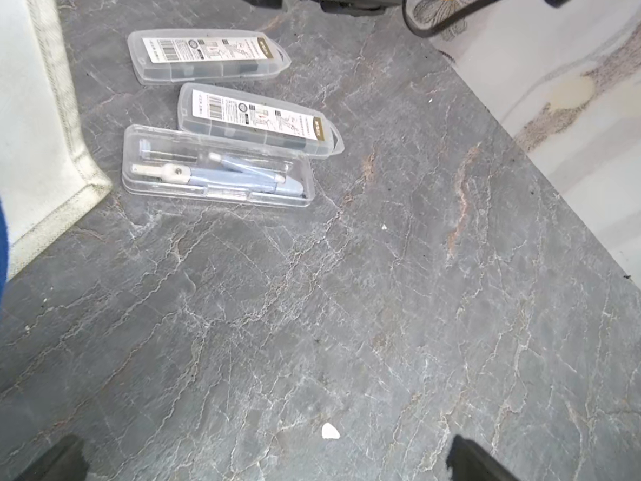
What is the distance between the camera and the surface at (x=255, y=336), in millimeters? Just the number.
222
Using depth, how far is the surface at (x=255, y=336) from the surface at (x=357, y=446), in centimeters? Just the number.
8.8
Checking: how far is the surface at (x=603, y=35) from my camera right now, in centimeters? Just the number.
46.3
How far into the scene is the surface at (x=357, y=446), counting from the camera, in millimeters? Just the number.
227
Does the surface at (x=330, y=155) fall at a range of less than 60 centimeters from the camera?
yes
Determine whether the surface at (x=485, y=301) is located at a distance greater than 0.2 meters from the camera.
yes
